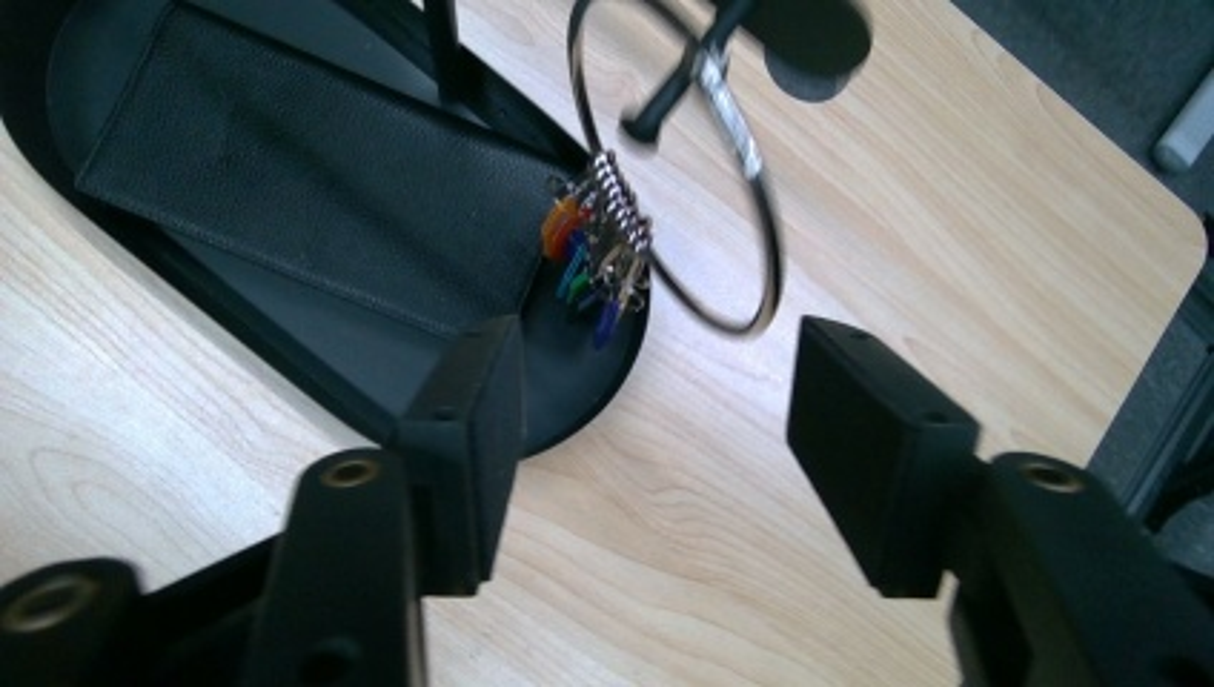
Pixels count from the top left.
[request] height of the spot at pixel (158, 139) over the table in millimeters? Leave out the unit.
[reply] 19
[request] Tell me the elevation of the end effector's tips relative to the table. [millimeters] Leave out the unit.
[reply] 183
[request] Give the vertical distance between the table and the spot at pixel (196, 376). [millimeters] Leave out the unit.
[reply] 0
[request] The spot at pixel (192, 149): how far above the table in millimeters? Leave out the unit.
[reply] 17
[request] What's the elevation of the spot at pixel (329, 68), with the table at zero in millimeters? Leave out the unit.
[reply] 15
